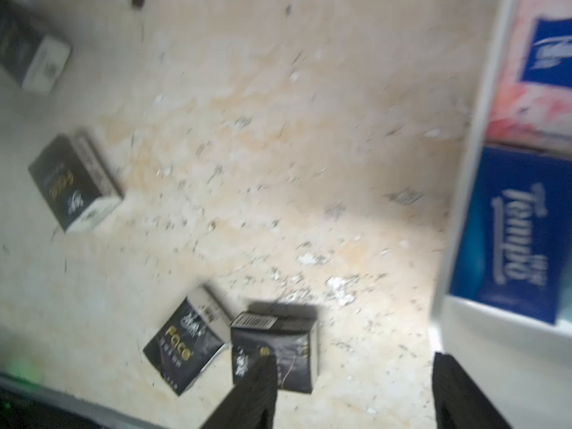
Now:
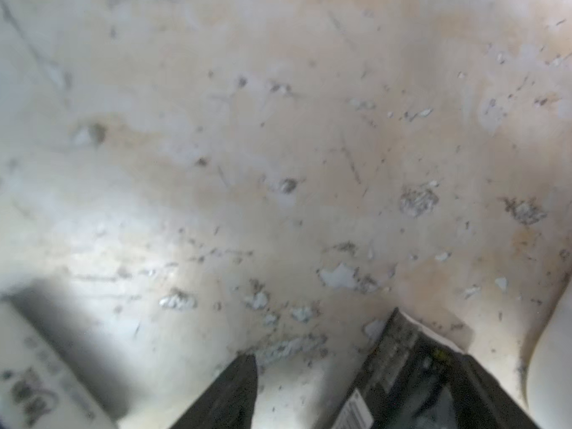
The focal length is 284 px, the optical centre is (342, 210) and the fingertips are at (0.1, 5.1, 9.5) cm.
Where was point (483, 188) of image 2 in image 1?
[370, 193]
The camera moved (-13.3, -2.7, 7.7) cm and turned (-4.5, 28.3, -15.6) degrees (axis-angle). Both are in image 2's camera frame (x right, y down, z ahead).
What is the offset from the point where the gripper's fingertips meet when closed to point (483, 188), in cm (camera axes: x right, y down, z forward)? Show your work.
Same point in image 1: (370, 193)
Lens distortion: small
With the camera's turn undone = (370, 193) rotated by (4.5, -28.3, 15.6) degrees = (232, 157)
Parallax in x = 232 - 483 = -251 px
Pixels from centre = 232 - 342 = -110 px
Depth = (focal length · move right - pixels from centre · move ahead) / parallax = (284 · (-13.3) - (-110) · 7.7) / (-251) = (-3777.2 - (-847)) / (-251) = -2930.2 / (-251) = 11.7 cm
Right of the camera = (x - centre x) · depth / focal length = (483 - 342) · 11.7 / 284 = 5.8 cm
Down from the camera = (y - centre y) · depth / focal length = (188 - 210) · 11.7 / 284 = -0.9 cm
Offset = (right, down, depth) - fingertips = (5.8, -0.9, 11.7) - (0.1, 5.1, 9.5) = (5.7, -6.0, 2.2) cm
Is that point where the fingertips would close? no
